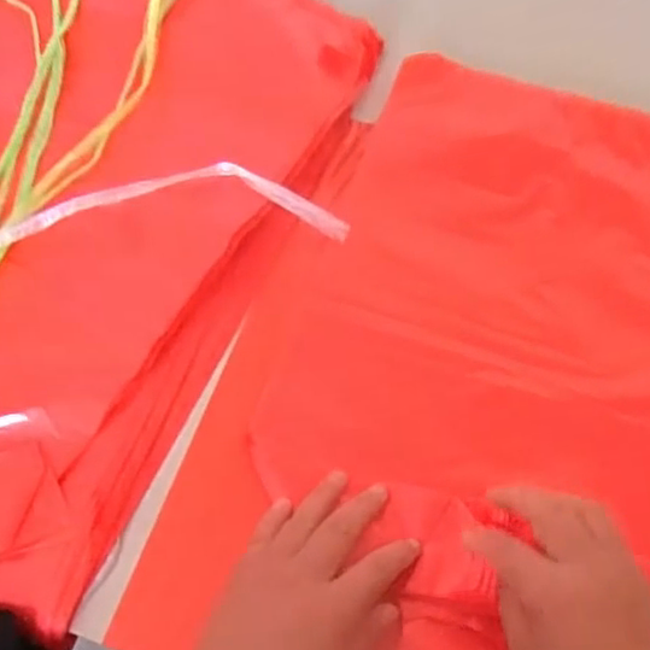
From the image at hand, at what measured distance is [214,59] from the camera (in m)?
0.611

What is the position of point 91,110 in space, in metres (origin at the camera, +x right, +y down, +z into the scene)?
(-0.171, -0.151, 0.588)

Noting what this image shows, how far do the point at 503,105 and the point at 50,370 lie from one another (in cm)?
39.0

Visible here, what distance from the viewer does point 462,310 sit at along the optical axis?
21.62 inches

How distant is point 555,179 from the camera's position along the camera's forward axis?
58.7 cm

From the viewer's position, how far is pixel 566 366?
1.719 ft

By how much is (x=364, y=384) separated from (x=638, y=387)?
18.9 centimetres

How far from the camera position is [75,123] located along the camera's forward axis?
58.1cm

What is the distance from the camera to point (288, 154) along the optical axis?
60.4cm

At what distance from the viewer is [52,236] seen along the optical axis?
1.763 ft

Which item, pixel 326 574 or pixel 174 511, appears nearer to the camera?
pixel 326 574

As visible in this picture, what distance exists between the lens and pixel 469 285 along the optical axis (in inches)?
21.91

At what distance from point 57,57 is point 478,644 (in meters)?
0.525

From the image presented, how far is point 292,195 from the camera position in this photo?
56.7 centimetres

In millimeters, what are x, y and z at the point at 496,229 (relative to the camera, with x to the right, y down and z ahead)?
(128, -66, 573)

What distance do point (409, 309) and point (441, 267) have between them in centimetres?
4.3

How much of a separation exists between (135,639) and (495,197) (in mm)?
405

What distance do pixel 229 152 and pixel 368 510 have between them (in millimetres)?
298

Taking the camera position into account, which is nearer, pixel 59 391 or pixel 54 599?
pixel 54 599

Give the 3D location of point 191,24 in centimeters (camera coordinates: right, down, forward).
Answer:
(-10.0, -21.9, 61.4)
